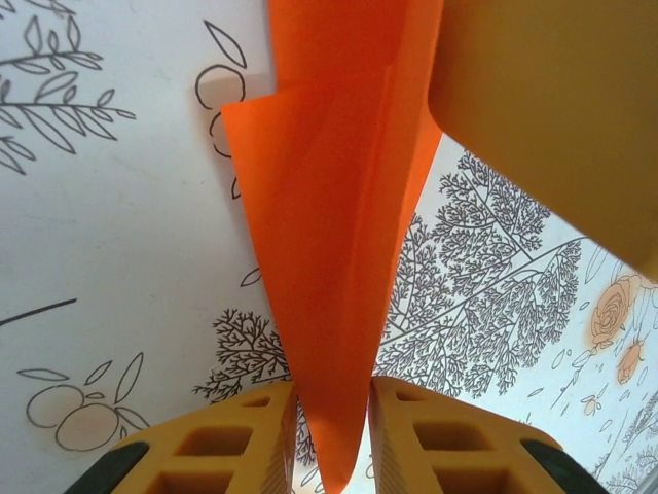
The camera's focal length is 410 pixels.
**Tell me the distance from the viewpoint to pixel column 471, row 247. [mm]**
Approx. 113 mm.

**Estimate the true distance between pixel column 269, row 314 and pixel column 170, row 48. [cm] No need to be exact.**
Approx. 5 cm.

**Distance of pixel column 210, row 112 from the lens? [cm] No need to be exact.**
Approx. 7 cm.

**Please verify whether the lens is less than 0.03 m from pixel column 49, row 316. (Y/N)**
N.

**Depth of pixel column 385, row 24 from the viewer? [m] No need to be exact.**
Approx. 0.07 m.

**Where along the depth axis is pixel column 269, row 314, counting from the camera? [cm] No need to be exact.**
Approx. 9 cm.

